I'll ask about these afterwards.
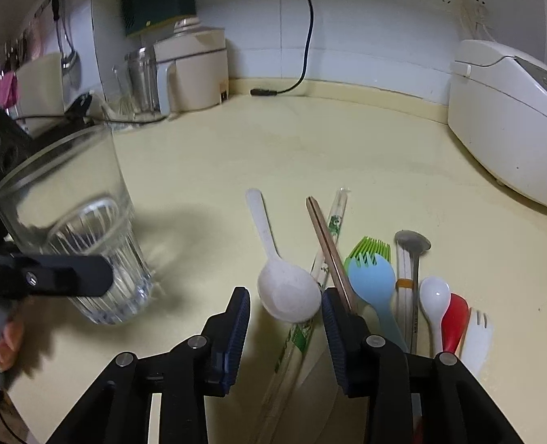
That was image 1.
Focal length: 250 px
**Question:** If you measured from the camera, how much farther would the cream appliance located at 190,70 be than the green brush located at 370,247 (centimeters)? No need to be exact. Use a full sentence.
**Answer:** Relative to the camera, the cream appliance located at 190,70 is deeper than the green brush located at 370,247 by 26 cm.

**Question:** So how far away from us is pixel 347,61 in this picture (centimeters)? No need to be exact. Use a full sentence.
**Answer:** In this image, the depth of pixel 347,61 is roughly 46 cm.

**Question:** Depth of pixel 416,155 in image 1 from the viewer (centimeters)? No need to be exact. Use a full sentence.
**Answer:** The camera is separated from pixel 416,155 in image 1 by 31 cm.

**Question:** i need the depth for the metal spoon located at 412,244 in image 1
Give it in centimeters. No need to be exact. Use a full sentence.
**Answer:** The metal spoon located at 412,244 in image 1 is at a depth of 17 cm.

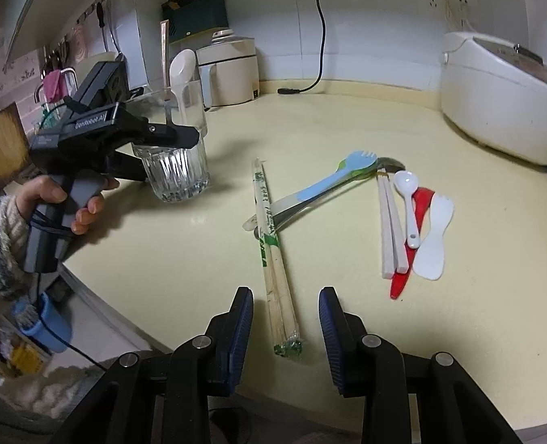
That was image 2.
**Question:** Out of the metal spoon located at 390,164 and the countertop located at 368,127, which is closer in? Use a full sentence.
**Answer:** Weighing the metal spoon located at 390,164 against the countertop located at 368,127 for camera distance, the nearer is the metal spoon.

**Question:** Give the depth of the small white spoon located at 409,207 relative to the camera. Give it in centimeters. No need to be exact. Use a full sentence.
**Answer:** The image puts the small white spoon located at 409,207 at a depth of 18 cm.

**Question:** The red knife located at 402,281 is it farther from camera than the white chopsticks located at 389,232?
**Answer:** no

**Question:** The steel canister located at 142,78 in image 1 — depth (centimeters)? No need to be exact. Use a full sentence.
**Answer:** The steel canister located at 142,78 in image 1 appears at a camera distance of 45 cm.

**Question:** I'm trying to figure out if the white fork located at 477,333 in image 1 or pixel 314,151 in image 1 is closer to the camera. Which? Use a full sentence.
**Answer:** Of pixel 314,151 in image 1 and the white fork located at 477,333 in image 1, the one nearer the lens is the white fork located at 477,333 in image 1.

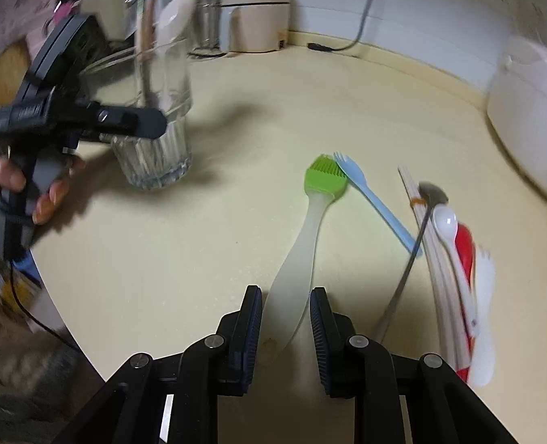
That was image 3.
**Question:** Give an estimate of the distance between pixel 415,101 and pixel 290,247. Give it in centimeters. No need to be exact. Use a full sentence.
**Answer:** Pixel 415,101 and pixel 290,247 sit about 36 cm from each other.

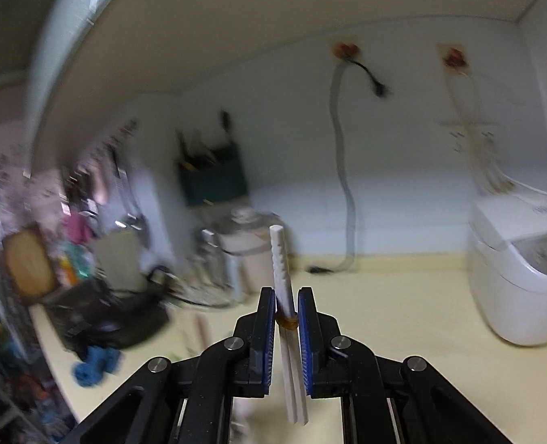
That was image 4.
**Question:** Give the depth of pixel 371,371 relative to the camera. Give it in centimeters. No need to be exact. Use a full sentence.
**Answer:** Seen from the camera, pixel 371,371 lies at a depth of 6 cm.

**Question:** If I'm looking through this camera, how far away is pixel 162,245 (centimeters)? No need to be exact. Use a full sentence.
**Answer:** Along the camera's viewing axis, pixel 162,245 is 78 cm out.

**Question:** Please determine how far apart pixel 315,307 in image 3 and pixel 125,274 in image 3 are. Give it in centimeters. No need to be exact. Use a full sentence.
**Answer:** Taking depth into account, pixel 315,307 in image 3 and pixel 125,274 in image 3 are 12 cm apart.

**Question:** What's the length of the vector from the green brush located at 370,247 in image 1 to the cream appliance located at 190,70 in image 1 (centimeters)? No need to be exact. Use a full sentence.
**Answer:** The cream appliance located at 190,70 in image 1 lies at a distance from the green brush located at 370,247 in image 1 of about 49 cm.

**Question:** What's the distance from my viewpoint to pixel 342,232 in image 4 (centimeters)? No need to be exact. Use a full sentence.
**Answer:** The z-distance from the camera to pixel 342,232 in image 4 is 67 cm.

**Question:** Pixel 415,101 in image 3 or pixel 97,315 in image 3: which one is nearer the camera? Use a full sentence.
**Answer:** Out of pixel 415,101 in image 3 and pixel 97,315 in image 3, closest to the camera is pixel 97,315 in image 3.

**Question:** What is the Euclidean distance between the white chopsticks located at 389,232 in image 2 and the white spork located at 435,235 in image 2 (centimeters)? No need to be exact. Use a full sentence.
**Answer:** The white chopsticks located at 389,232 in image 2 and the white spork located at 435,235 in image 2 are 4 cm apart.

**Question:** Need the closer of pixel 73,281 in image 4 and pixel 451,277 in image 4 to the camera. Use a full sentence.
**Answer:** Of pixel 73,281 in image 4 and pixel 451,277 in image 4, the camera is closer to pixel 451,277 in image 4.

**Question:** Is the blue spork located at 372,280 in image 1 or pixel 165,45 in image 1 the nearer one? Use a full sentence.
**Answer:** Looking at the blue spork located at 372,280 in image 1 and pixel 165,45 in image 1, the camera sits closer to the blue spork located at 372,280 in image 1.

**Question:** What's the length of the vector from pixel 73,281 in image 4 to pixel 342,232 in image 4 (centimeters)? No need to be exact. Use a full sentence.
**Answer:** The straight-line distance between pixel 73,281 in image 4 and pixel 342,232 in image 4 is 145 cm.

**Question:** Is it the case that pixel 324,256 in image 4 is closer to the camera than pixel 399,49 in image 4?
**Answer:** no

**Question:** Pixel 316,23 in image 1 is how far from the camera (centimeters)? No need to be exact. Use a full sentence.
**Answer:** The distance between the camera and pixel 316,23 in image 1 comes out to 42 cm.

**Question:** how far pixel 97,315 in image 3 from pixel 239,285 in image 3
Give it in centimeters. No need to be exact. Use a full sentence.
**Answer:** A string stretched from pixel 97,315 in image 3 to pixel 239,285 in image 3 would measure 10 cm.

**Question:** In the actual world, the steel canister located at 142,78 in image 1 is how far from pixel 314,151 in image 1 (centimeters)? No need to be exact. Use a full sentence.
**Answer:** The distance separating the steel canister located at 142,78 in image 1 and pixel 314,151 in image 1 is roughly 46 cm.

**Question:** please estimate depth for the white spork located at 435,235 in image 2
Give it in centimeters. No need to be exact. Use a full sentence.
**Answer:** The distance from the camera to the white spork located at 435,235 in image 2 is 16 cm.

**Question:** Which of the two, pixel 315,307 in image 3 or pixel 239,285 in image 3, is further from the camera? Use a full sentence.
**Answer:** Of pixel 315,307 in image 3 and pixel 239,285 in image 3, the more remote from the camera is pixel 239,285 in image 3.

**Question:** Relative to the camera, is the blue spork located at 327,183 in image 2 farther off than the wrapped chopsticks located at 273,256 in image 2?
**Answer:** yes

